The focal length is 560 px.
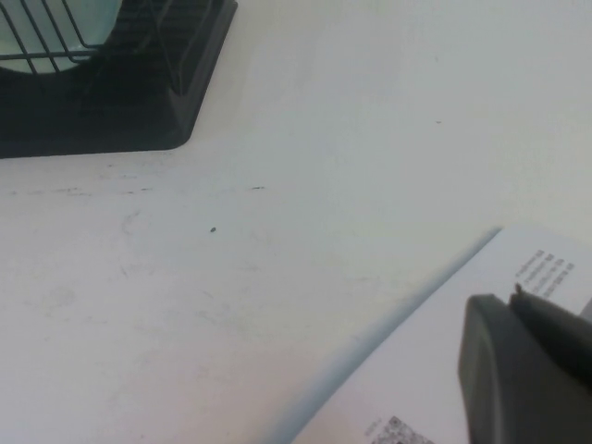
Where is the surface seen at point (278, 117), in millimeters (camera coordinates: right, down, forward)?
(-8, -88, 440)

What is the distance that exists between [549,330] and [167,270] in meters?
0.254

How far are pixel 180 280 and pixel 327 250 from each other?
85mm

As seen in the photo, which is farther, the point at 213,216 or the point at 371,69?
the point at 371,69

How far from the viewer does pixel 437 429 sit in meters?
0.227

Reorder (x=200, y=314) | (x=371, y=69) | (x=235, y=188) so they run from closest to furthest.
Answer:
1. (x=200, y=314)
2. (x=235, y=188)
3. (x=371, y=69)

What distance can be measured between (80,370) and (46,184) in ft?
0.587

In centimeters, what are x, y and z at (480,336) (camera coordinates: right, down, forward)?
(3.6, 2.0, 10.6)

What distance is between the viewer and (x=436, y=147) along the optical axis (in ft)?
1.254

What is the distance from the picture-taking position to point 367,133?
1.331ft

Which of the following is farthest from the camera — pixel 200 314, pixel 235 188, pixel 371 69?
pixel 371 69

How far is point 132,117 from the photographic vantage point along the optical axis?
16.04 inches

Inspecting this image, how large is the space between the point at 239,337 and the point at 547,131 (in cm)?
25.3

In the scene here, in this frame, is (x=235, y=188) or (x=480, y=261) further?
(x=235, y=188)

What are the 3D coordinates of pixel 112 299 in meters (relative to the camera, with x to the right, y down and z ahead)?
(-0.098, 0.039, 0.311)

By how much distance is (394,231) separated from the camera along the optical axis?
32.4 cm

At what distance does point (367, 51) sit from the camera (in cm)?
50.8

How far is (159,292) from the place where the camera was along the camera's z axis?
1.018 feet

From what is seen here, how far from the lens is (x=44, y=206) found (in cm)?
38.5

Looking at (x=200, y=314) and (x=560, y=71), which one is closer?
(x=200, y=314)

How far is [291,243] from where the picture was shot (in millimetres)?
327

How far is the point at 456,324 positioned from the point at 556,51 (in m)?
0.312

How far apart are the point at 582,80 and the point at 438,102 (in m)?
0.109
